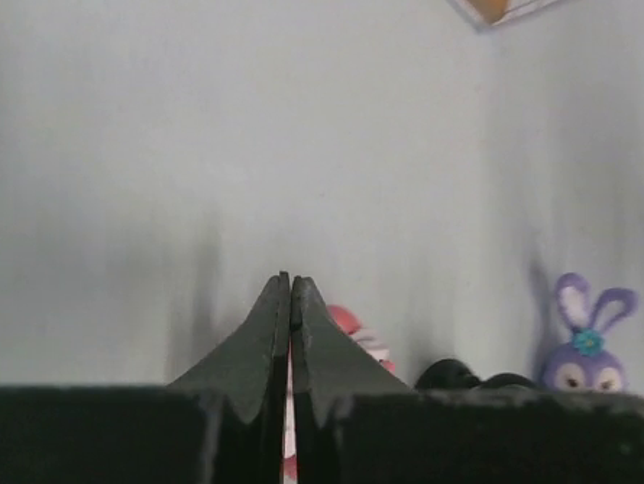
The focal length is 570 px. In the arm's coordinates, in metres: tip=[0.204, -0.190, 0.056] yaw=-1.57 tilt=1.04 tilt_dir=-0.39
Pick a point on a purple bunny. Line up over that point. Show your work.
Purple bunny: pixel (578, 365)
Spot straight below the gripper: (210, 282)
Error right in the image ≈ 0.183 m
Error up in the image ≈ -0.046 m
Image right, in the arm's axes = (cos(yaw), sin(yaw)) = (cos(-1.57), sin(-1.57)) = (0.001, -1.000)
Image up, in the arm's axes = (-sin(yaw), cos(yaw)) = (1.000, 0.001)
Move = error right * image right + error up * image up = 0.183 * (0.001, -1.000) + (-0.046) * (1.000, 0.001) = (-0.046, -0.183) m
Goal = tip + move = (0.204, -0.190) + (-0.046, -0.183) = (0.158, -0.373) m
Length of the move = sqrt((-0.046)^2 + (-0.183)^2) = 0.189 m
Lined up already (within 0.02 m)? 0.189 >= 0.02, so no
